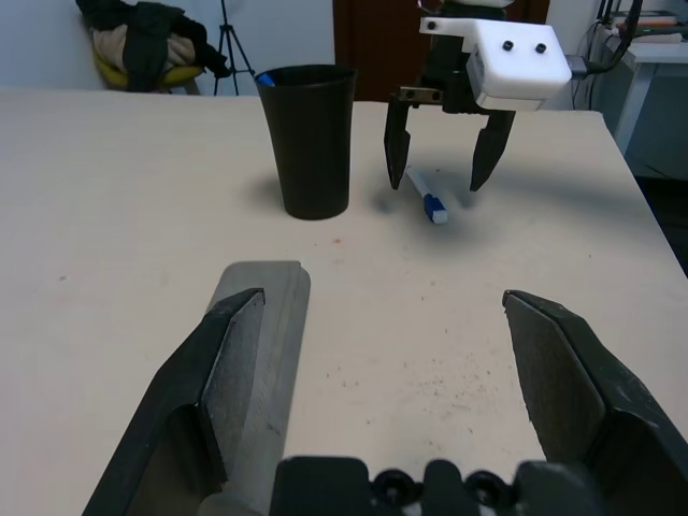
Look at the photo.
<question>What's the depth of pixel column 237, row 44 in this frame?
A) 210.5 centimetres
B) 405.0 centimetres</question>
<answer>A</answer>
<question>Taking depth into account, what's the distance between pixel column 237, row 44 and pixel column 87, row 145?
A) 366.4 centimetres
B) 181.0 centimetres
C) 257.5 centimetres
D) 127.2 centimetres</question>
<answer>B</answer>
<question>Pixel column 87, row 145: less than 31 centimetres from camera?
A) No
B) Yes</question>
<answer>A</answer>
